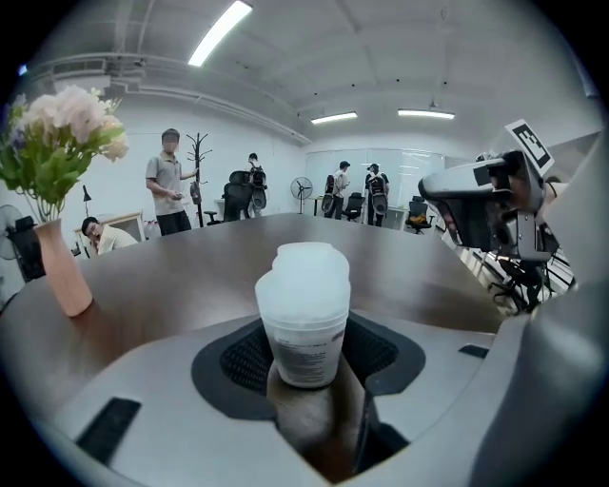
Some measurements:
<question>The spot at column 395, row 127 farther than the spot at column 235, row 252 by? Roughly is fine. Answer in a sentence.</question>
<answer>Relative to the spot at column 235, row 252, the spot at column 395, row 127 is further back by 2.7 metres.</answer>
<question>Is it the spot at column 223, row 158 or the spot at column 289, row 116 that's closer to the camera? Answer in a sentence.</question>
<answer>Out of the spot at column 223, row 158 and the spot at column 289, row 116, closest to the camera is the spot at column 223, row 158.</answer>
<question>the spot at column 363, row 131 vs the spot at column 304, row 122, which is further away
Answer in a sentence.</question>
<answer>Looking at the spot at column 363, row 131 and the spot at column 304, row 122, the one further back is the spot at column 304, row 122.</answer>
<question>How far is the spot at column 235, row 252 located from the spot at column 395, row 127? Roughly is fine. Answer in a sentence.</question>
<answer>The segment joining the spot at column 235, row 252 and the spot at column 395, row 127 has a length of 4.9 metres.</answer>
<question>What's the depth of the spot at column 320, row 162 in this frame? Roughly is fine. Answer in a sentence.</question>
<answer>Along the camera's viewing axis, the spot at column 320, row 162 is 4.4 metres out.</answer>
